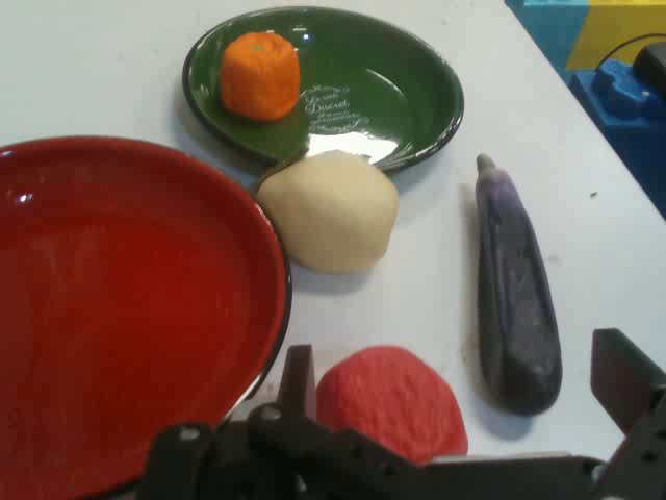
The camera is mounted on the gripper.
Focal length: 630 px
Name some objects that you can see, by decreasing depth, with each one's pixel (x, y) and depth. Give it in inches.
- yellow and blue block: [573, 35], 52.0 in
- green oval dish: [372, 88], 21.9 in
- orange toy pumpkin: [260, 71], 18.8 in
- red plate: [143, 291], 14.8 in
- beige toy potato: [332, 211], 14.4 in
- purple eggplant: [520, 349], 13.5 in
- red round toy: [386, 394], 11.0 in

